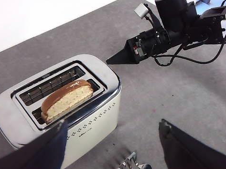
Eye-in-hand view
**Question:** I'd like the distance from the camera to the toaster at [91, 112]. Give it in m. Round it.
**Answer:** Estimated at 0.42 meters.

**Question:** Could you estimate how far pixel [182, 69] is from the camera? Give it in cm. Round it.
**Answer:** 76 centimeters.

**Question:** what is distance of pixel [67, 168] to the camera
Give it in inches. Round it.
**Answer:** I'd estimate 21 inches.

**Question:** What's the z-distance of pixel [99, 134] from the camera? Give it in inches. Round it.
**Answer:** About 21 inches from the camera.

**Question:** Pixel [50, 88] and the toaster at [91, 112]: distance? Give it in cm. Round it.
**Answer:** ~13 centimeters

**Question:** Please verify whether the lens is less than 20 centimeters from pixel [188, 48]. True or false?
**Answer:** false

